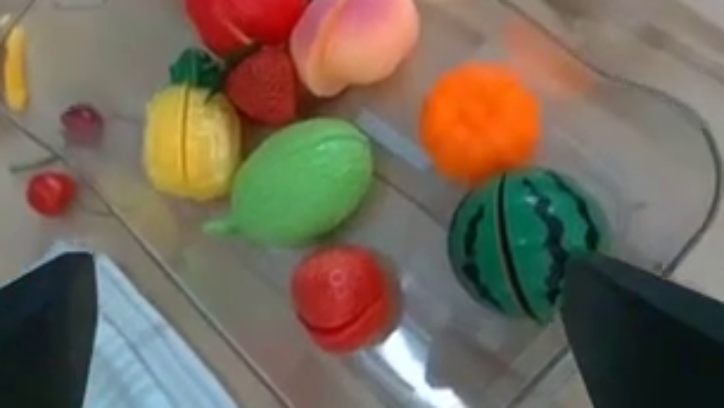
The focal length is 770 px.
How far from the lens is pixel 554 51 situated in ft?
1.211

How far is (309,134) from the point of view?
34.3 centimetres

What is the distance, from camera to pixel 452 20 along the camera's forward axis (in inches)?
15.00

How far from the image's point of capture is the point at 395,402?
361mm

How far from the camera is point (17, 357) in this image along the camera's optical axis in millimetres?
76

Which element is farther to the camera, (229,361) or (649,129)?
(229,361)

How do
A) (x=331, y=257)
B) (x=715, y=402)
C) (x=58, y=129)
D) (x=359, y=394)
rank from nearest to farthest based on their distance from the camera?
1. (x=715, y=402)
2. (x=331, y=257)
3. (x=359, y=394)
4. (x=58, y=129)

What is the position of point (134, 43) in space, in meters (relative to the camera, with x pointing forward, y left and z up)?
(0.417, 0.127, 0.089)

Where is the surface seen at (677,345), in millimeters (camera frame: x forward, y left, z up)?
(88, -34, -15)

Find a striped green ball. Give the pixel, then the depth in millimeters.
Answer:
[521, 243], 299 millimeters

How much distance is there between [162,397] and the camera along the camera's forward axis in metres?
0.358

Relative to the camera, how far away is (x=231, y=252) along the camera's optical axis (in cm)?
38.7

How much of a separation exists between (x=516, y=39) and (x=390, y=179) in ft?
0.293

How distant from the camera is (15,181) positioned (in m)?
0.420

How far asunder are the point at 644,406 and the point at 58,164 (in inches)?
14.99

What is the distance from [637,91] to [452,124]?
0.091m

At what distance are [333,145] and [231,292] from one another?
0.317ft

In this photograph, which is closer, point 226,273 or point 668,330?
point 668,330
